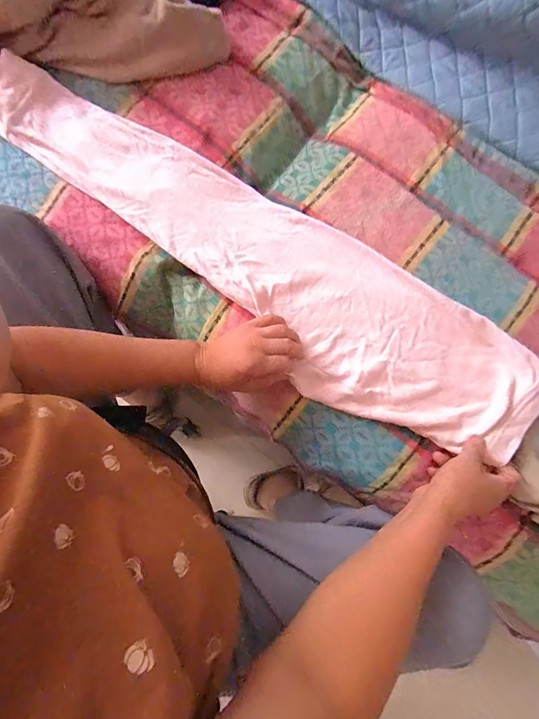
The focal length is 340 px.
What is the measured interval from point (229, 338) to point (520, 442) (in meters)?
0.398

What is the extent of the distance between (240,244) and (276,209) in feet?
0.252

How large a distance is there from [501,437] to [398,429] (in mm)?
122

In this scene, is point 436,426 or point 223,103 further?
point 223,103

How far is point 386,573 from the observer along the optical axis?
0.330 m

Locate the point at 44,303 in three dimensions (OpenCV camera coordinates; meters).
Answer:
(-0.339, -0.082, 0.497)

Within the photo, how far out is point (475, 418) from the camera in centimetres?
45.7

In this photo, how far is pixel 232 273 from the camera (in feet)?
1.566

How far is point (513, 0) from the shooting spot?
49.0cm

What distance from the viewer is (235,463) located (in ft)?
3.071

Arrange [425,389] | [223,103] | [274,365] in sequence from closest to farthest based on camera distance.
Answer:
[274,365] → [425,389] → [223,103]

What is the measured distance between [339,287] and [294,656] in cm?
42.0

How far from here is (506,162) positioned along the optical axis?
1.847ft

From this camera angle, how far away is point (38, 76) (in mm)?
510

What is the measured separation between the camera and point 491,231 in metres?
0.530

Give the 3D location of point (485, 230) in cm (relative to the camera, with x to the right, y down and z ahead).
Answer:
(31.9, -18.9, 53.0)

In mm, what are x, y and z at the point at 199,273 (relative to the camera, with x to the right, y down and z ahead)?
(-102, -121, 487)

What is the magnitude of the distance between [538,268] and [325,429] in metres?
0.391

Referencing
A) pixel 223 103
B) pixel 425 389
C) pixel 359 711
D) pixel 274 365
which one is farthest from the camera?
pixel 223 103

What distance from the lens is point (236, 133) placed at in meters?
0.542

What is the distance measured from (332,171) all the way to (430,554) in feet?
1.747
